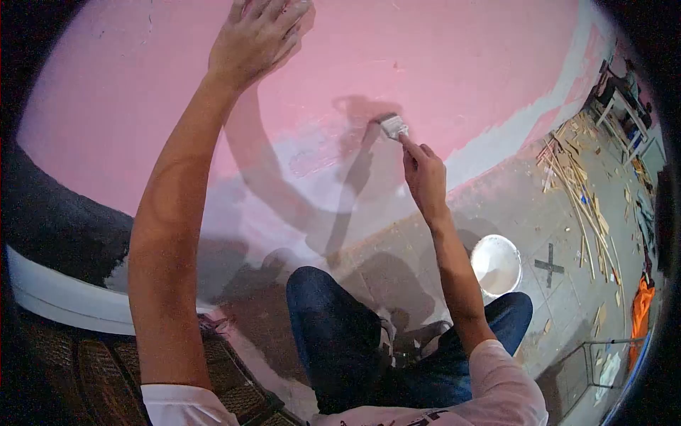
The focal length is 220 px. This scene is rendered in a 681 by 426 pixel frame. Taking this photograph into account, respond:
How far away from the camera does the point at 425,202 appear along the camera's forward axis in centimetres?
37.5

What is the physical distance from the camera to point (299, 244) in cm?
86.2

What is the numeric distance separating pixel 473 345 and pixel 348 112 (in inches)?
21.83

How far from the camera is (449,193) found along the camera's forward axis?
3.810 feet

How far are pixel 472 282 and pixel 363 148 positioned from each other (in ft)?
1.343

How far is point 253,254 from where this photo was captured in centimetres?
77.0

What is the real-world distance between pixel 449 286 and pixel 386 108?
0.410 m

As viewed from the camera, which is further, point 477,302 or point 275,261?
point 275,261

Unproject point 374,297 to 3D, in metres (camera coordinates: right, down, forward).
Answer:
(0.170, 0.385, 1.049)

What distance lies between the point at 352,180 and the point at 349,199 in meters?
0.099

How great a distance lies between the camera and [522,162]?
1.152 meters

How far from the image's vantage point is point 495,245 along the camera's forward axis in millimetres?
859

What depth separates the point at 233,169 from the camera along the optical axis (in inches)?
15.79

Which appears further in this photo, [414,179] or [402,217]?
[402,217]

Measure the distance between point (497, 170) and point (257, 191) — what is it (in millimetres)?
1440

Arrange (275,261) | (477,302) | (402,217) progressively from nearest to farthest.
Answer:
(477,302), (275,261), (402,217)

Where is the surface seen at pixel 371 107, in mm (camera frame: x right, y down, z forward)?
(67, -251, 430)

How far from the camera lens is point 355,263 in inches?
44.02

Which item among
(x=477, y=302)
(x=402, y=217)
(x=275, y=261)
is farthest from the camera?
(x=402, y=217)

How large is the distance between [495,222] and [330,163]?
3.700 feet

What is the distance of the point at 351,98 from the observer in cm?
39.3

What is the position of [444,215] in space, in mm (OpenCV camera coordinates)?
(191, -10, 367)
